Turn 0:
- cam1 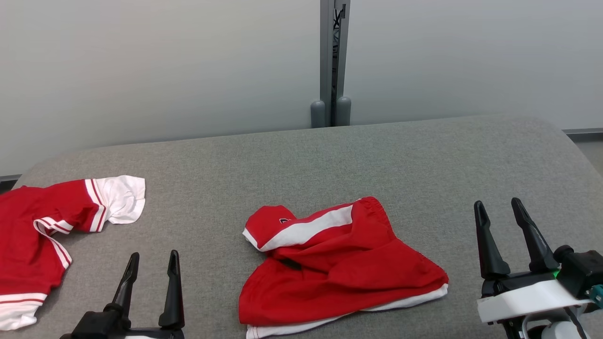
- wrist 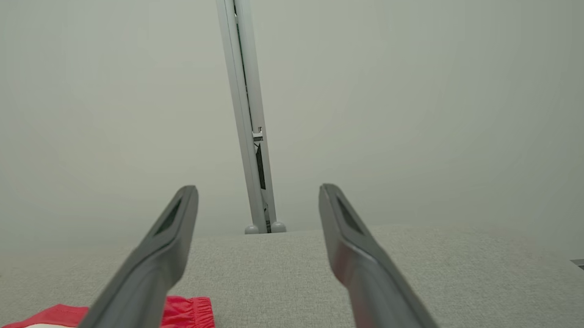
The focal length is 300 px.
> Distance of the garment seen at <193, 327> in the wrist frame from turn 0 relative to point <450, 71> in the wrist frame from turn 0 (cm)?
69.3 cm
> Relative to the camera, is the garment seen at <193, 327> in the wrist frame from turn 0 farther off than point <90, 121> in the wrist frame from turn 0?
no
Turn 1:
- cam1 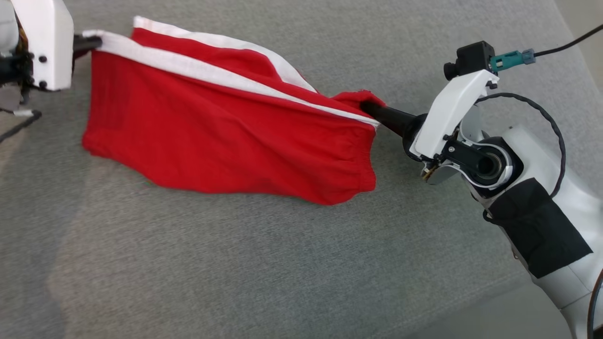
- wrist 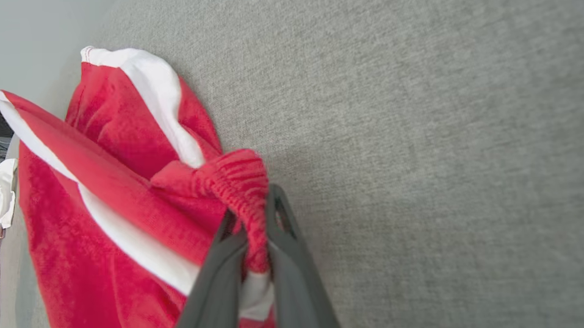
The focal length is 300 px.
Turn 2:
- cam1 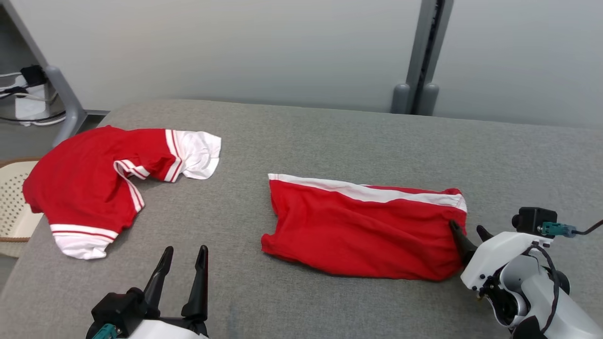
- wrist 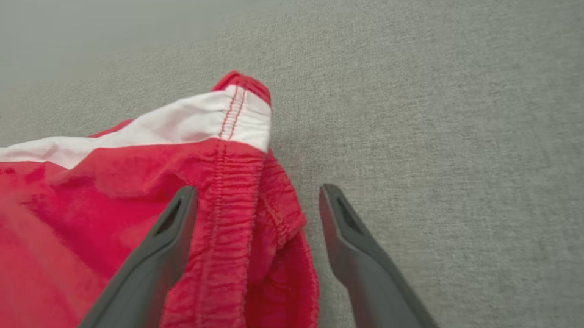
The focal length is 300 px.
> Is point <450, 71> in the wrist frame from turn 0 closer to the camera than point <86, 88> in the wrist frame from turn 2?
no
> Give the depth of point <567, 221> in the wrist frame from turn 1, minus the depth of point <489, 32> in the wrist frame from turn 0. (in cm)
-57.1 cm
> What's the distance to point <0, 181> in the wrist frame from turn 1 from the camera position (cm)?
36.4 cm
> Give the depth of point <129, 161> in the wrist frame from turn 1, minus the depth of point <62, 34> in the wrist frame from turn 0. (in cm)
-42.3 cm
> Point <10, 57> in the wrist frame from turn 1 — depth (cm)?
60.5 cm
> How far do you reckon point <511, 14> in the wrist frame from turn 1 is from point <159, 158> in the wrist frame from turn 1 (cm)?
15.7 cm
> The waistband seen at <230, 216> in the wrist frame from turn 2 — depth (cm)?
10.0 cm
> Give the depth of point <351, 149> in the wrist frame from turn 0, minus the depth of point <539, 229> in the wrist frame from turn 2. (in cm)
60.8 cm
